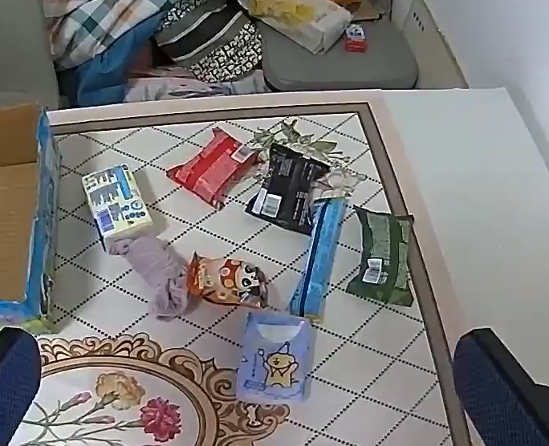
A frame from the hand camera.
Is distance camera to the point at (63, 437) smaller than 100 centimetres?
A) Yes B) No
A) Yes
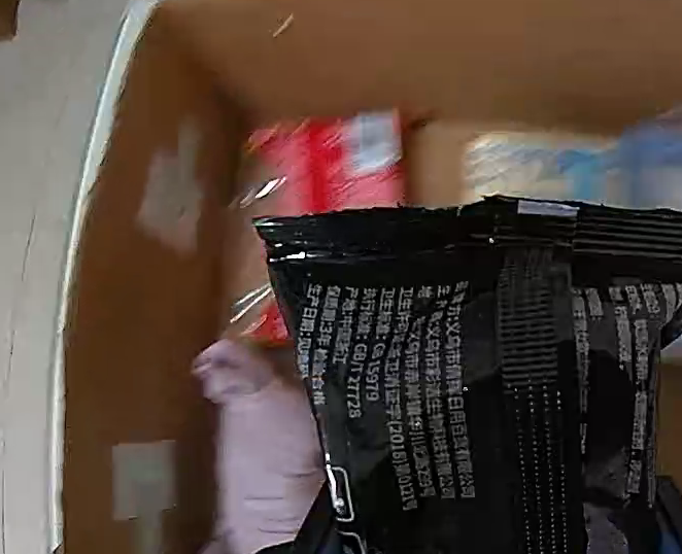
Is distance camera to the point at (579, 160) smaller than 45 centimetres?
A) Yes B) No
A) Yes
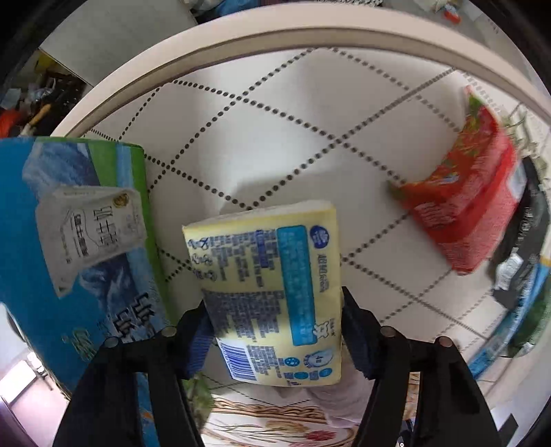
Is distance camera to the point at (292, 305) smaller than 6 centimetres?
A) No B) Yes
A) No
